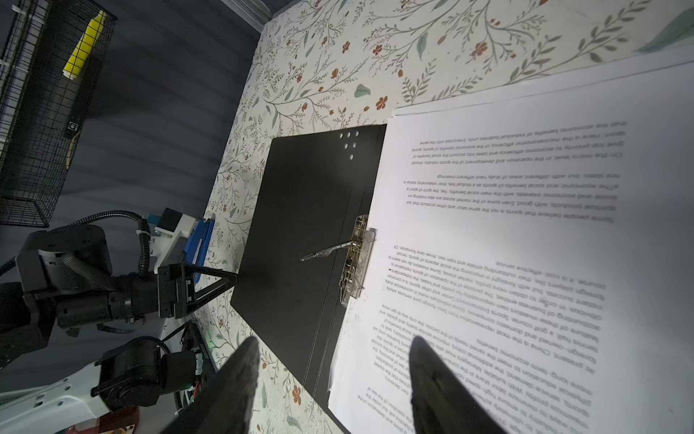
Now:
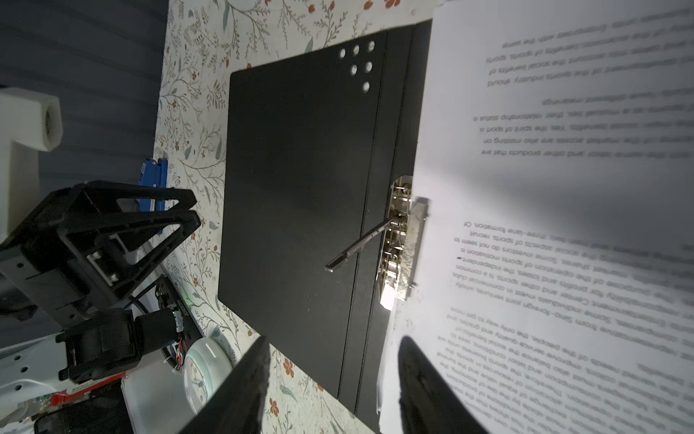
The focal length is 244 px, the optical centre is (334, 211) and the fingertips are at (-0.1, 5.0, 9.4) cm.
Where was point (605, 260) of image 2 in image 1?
[463, 272]
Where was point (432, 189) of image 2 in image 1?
[378, 223]
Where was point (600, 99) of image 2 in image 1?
[462, 177]
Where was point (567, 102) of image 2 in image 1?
[448, 177]
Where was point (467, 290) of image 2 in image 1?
[392, 292]
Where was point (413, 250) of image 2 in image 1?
[363, 263]
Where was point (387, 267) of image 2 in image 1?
[348, 277]
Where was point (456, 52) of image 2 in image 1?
[399, 142]
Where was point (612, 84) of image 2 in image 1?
[468, 169]
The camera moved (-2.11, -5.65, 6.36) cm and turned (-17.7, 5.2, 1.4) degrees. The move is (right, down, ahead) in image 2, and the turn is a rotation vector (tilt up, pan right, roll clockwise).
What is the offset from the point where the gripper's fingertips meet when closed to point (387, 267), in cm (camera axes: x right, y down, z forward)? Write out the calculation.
In image 1: (348, 277)
Lens distortion: small
Corrected for the turn = (348, 277) rotated by (17.7, -5.2, -1.4) degrees = (326, 200)
Disparity in y = 200 - 267 = -67 px
Pixels from centre = 200 - 211 = -11 px
Depth = (focal length * move down - pixels from centre * move ahead) / disparity = (244 * (-5.65) - (-11) * 6.36) / (-67) = (-1378.6 - (-69.96)) / (-67) = -1308.64 / (-67) = 19.5 cm
Right of the camera: about 4.2 cm
Down from the camera: about 4.2 cm
From the fingertips = (right, down, depth) - fingertips = (4.2, 4.2, 19.5) - (-0.1, 5.0, 9.4) = (4.3, -0.8, 10.1) cm
Between the fingers? no
